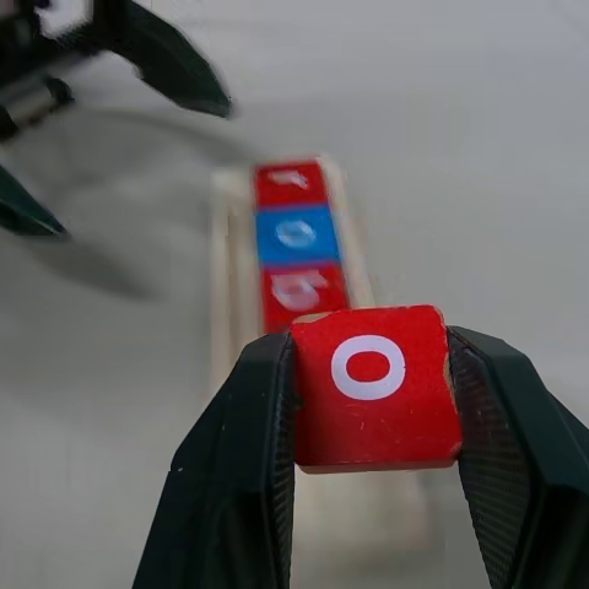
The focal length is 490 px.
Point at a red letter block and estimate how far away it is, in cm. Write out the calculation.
Location: (378, 410)
Edge pixels: (370, 310), (380, 469)
Size in pixels = √((380 − 370)² + (469 − 310)²) = 159 px
Real size ≈ 3.1 cm
Distance from the camera = focal length × real size ÷ size in pixels = 490 × 3.1 ÷ 159 = 9.6 cm
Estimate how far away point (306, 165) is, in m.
0.222
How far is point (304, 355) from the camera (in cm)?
9.5
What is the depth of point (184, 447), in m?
0.065
